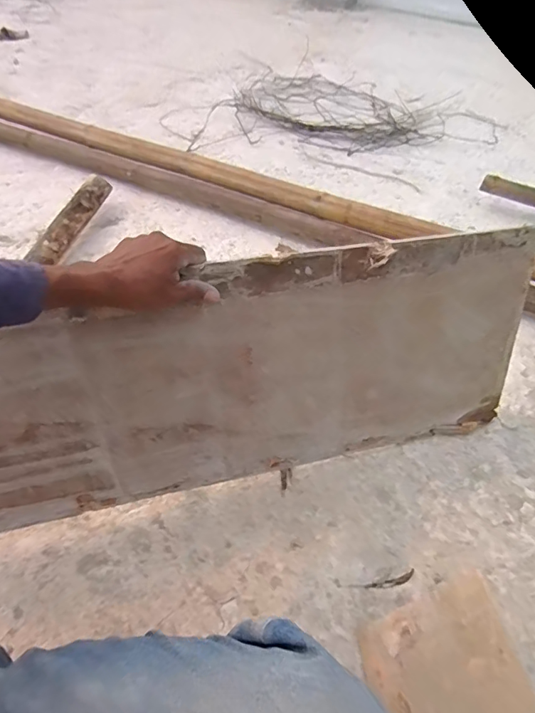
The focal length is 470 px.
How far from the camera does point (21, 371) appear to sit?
1.791 feet

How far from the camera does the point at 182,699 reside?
0.729 feet

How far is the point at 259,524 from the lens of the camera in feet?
2.305

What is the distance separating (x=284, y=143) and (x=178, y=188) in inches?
19.54

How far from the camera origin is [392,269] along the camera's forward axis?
62.8 centimetres

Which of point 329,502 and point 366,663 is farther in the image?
point 329,502

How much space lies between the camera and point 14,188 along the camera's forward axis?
1314mm

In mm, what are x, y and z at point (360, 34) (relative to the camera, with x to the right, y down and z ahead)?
(469, -1627, 2360)

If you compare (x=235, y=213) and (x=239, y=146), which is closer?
(x=235, y=213)

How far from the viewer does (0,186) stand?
4.269ft

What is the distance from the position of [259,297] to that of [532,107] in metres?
1.754

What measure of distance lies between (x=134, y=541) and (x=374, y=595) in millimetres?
348

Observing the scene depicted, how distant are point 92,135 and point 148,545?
3.937 ft

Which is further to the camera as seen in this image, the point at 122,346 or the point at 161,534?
the point at 161,534

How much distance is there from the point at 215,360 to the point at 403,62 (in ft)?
6.837

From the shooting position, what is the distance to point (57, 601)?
625mm

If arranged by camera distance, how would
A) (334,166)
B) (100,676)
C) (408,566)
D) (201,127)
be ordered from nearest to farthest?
(100,676)
(408,566)
(334,166)
(201,127)

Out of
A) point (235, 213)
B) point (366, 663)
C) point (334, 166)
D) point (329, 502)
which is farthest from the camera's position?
point (334, 166)

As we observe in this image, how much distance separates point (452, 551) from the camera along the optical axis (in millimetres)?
679

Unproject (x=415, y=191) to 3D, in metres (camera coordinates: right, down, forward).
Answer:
(0.435, -0.487, 1.376)

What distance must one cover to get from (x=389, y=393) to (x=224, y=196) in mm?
747

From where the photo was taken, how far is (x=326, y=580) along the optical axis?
650 mm

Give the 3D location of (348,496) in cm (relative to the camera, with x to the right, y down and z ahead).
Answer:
(12.8, 21.9, 73.2)
